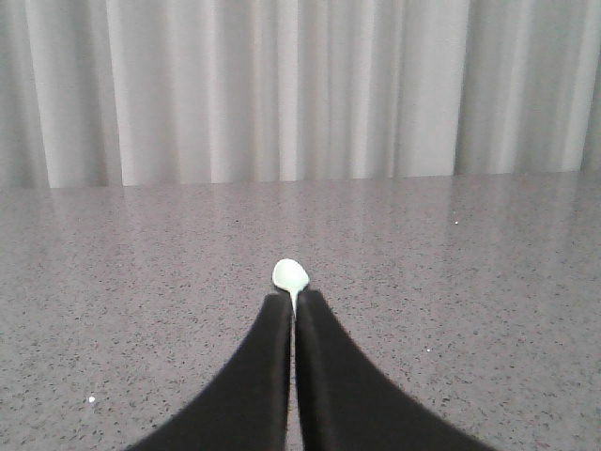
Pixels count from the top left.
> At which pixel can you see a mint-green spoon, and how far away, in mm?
x=291, y=275, 418 millimetres
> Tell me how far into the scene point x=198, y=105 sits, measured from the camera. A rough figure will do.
approximately 769 millimetres
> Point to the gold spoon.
not in view
